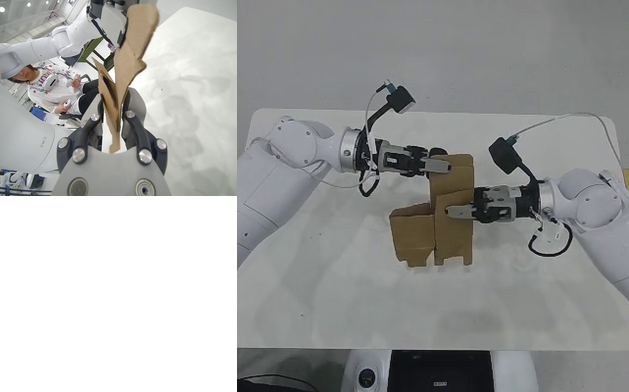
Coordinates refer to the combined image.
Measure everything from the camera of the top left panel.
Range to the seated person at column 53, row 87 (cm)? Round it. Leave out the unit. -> 79
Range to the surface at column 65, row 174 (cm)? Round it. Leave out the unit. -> 5
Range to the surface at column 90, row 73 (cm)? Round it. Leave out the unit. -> 271
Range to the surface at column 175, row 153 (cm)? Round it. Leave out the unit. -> 19
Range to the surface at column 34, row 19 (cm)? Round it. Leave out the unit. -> 400
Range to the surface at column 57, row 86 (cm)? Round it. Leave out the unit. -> 81
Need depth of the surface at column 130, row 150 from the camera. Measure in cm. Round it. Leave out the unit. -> 6
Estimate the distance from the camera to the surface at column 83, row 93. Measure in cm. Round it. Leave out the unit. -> 92
